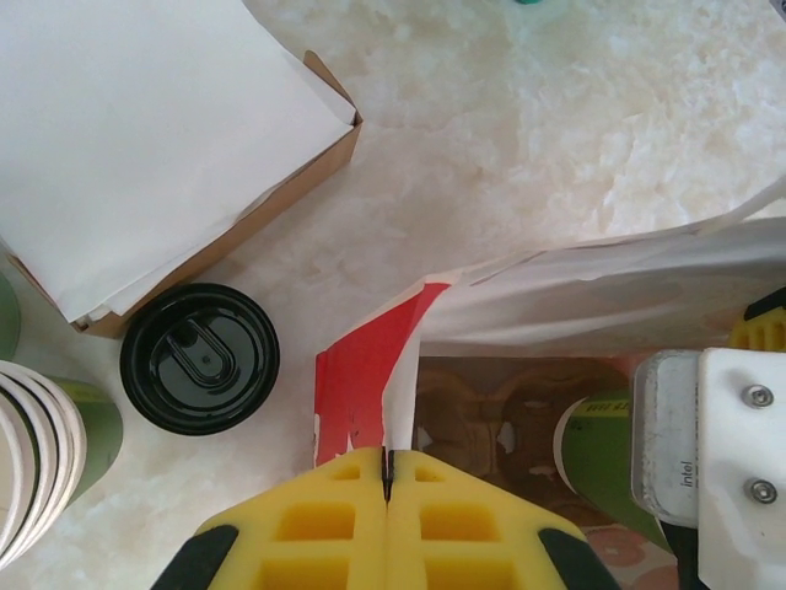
**Do you need to move left to be aligned with the black lid seen at (200, 347)?
[a] Yes
[b] No**
[a]

**How far must the end effector move forward until its tips are level with the brown cardboard box seen at (337, 156)?
[a] 10 cm
[b] 27 cm
[c] 42 cm
[d] 17 cm**
[b]

**State whether the brown cardboard box seen at (337, 156) appears left or right of the gripper.
[a] left
[b] right**
[a]

**According to the camera on the gripper, do we move up or down to point at the brown cardboard box seen at (337, 156)?
[a] down
[b] up**
[b]

**How far ahead of your fingertips is the black lid seen at (200, 347), counting only the way the gripper faces?
[a] 18 cm
[b] 10 cm**
[a]

